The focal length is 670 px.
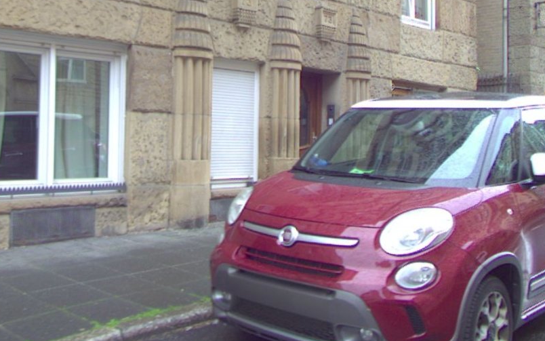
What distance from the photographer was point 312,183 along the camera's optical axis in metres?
4.45

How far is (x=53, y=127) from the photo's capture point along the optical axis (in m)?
7.13

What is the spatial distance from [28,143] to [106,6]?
5004 millimetres

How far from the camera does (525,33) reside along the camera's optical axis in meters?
17.2

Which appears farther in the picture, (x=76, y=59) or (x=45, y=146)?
(x=76, y=59)

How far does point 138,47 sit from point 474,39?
352 inches

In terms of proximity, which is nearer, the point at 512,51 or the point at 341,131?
the point at 341,131

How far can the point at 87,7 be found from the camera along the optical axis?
7.13 metres

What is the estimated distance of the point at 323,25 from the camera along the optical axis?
1046 centimetres

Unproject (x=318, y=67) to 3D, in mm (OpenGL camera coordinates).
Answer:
(688, 1570, -10792)

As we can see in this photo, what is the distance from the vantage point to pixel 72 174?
25.7 ft

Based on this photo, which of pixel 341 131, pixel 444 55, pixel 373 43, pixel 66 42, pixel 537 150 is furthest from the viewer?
pixel 444 55

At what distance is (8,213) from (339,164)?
352 cm

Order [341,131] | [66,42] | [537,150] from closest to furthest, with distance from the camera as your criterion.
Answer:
[537,150] < [341,131] < [66,42]

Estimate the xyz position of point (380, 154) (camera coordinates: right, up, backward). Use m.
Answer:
(0.91, 0.14, -6.07)

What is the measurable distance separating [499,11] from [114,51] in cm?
1254

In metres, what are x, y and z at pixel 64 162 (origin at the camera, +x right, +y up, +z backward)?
(-2.49, 0.08, -7.81)

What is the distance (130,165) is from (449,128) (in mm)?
3491

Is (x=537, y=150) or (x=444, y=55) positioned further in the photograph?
(x=444, y=55)

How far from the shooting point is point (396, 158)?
621cm

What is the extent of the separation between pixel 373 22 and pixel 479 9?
7263mm

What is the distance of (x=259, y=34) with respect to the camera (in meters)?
9.43

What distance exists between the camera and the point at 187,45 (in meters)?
8.21
